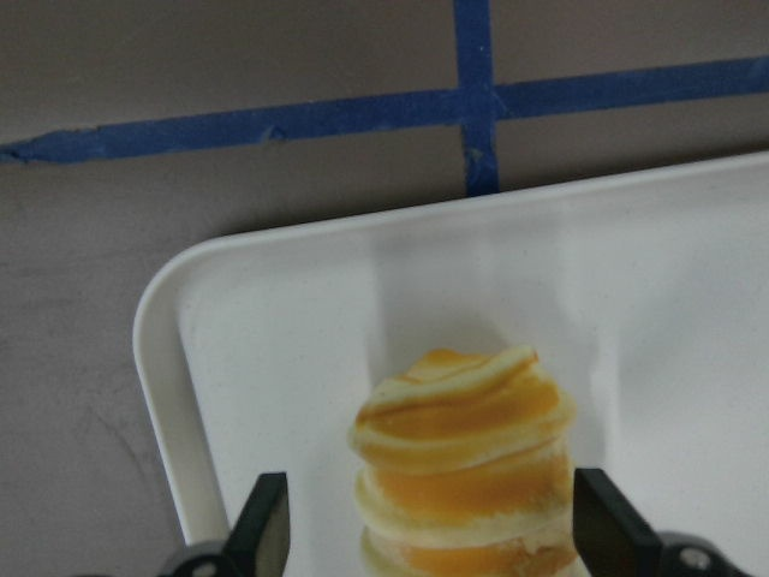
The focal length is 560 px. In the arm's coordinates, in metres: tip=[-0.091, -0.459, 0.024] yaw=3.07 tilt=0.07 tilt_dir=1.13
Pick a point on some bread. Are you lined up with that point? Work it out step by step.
Bread: at (463, 469)
Where the gripper would land: (428, 489)
Gap right in the picture ≈ 0.009 m
Gap up in the picture ≈ 0.013 m
Picture right, in the arm's axes = (cos(yaw), sin(yaw)) = (cos(3.07), sin(3.07)) = (-0.997, 0.072)
Picture up, in the arm's axes = (-sin(yaw), cos(yaw)) = (-0.072, -0.997)
Move = gap right * picture right + gap up * picture up = 0.009 * (-0.997, 0.072) + 0.013 * (-0.072, -0.997) = (-0.010, -0.012) m
New position = tip + move = (-0.091, -0.459) + (-0.010, -0.012) = (-0.101, -0.471) m
Length of the move = sqrt((-0.010)^2 + (-0.012)^2) = 0.016 m
Lined up (within 0.02 m)? 0.016 < 0.02, so yes
